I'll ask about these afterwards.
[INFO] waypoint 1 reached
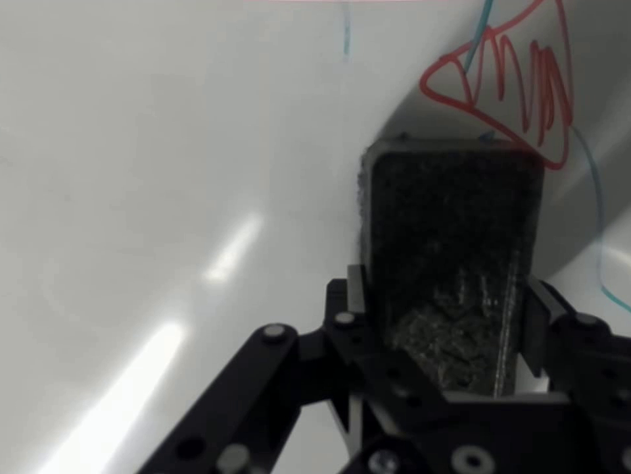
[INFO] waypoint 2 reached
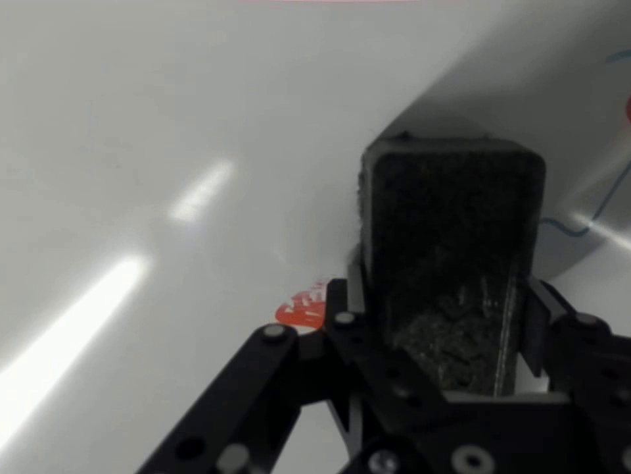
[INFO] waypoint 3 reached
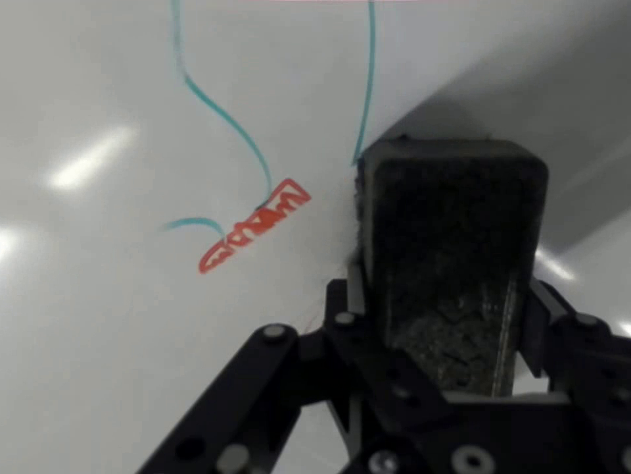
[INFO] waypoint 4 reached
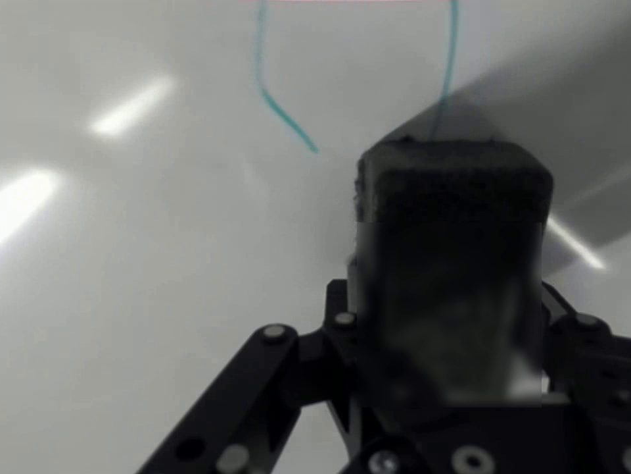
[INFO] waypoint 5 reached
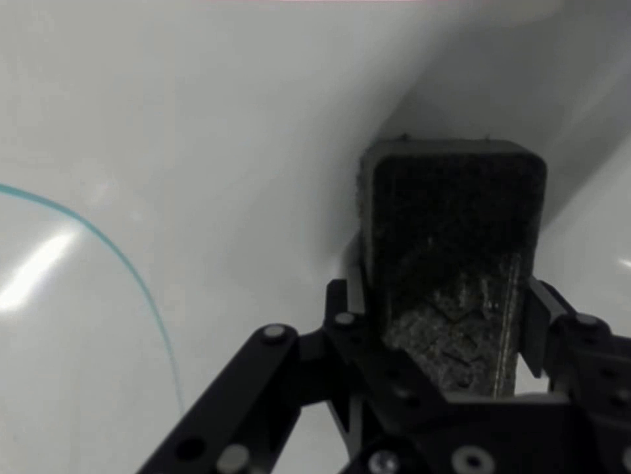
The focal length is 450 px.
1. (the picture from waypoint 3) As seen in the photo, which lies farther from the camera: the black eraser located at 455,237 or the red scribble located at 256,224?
Farther: the red scribble
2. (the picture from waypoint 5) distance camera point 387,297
About 13.2 cm from the camera.
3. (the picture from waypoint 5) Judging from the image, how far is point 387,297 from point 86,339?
The distance is about 11.3 cm.
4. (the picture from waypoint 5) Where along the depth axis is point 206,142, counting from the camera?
14.9 cm or so.
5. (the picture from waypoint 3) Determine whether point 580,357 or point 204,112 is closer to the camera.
Point 580,357 is the nearer one.
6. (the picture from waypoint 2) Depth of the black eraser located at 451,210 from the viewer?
Roughly 12.7 cm from the viewpoint.
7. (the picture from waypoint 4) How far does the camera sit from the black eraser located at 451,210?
Close to 11.9 cm.
